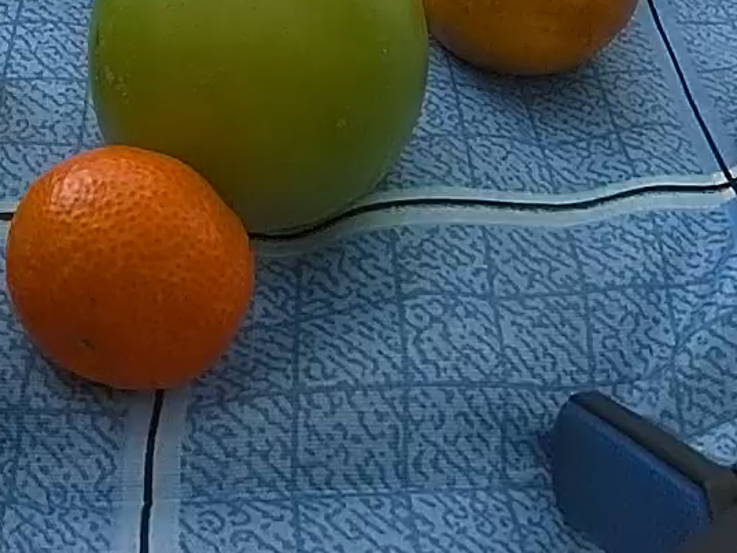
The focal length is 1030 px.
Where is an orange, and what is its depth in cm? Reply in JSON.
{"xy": [128, 268], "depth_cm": 13.8}
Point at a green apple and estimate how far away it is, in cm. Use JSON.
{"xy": [258, 39], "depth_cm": 15.1}
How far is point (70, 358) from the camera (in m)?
0.146
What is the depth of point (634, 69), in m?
0.212
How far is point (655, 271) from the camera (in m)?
0.172
